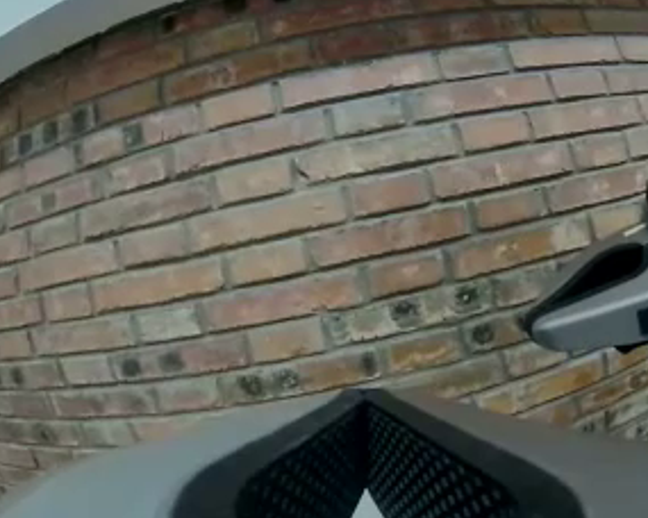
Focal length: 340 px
depth to point (540,48) ... 430 millimetres
point (260,173) depth estimate ... 478 millimetres
point (592,276)/point (112,173) closer to camera ... Point (592,276)
